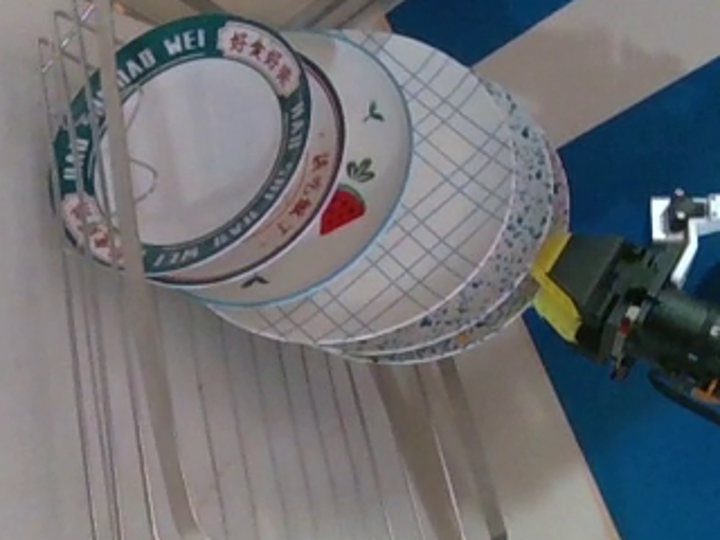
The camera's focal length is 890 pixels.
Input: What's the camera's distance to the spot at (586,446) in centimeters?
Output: 78.1cm
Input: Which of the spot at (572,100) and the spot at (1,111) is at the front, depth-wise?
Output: the spot at (1,111)
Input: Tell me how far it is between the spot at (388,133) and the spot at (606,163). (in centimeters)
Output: 28.4cm
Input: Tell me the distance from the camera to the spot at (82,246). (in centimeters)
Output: 53.4cm
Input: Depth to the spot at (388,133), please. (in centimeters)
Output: 57.6cm
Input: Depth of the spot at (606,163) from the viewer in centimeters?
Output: 78.2cm
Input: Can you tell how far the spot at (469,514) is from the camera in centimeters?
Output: 82.6cm
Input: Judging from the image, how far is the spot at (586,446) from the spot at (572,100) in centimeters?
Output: 30.7cm
